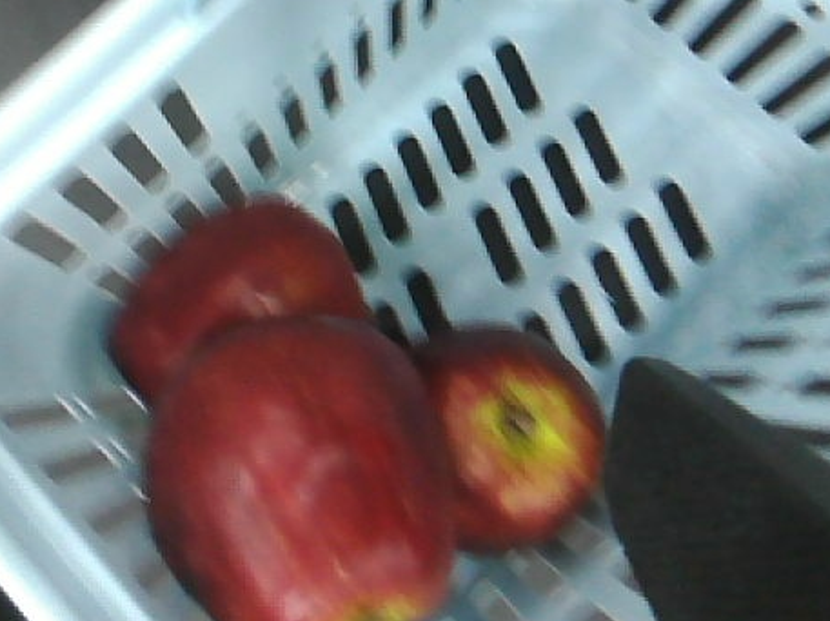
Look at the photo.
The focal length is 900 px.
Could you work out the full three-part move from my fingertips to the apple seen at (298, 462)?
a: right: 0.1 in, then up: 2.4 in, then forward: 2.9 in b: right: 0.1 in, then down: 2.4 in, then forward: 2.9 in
b

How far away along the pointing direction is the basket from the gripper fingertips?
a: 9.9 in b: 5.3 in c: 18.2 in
a

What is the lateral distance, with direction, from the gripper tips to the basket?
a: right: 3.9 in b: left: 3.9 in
a

